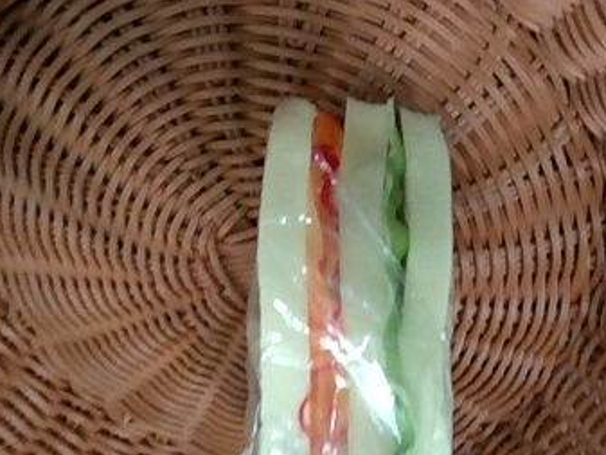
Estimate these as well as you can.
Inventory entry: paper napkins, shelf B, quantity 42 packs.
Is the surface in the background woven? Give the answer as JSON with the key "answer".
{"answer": "yes"}
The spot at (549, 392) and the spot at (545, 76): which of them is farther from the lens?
The spot at (549, 392).
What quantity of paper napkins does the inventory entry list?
The entry lists 42 packs of paper napkins.
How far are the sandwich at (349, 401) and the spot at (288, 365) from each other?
The distance is about 0.7 in.
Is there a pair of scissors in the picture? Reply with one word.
No
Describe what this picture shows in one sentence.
A sandwich with pale layers and red, orange and green fillings, wrapped in clear plastic, lies in a brown woven basket.
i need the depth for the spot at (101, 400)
Estimated at 11.3 in.
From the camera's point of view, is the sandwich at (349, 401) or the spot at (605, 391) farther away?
I think the spot at (605, 391).
